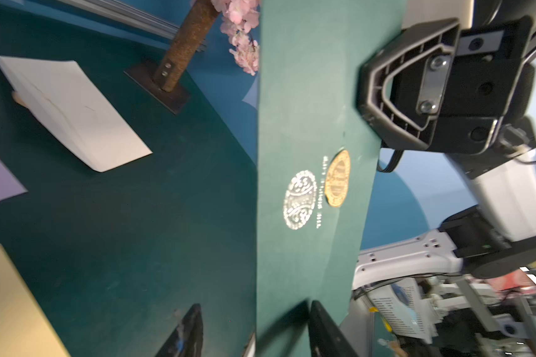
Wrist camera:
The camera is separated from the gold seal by 0.095 m.
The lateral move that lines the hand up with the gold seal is 0.037 m right.
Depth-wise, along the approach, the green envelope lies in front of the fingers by 0.022 m.
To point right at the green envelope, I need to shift 0.023 m right and 0.101 m up.
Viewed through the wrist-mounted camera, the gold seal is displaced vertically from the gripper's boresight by 0.050 m up.
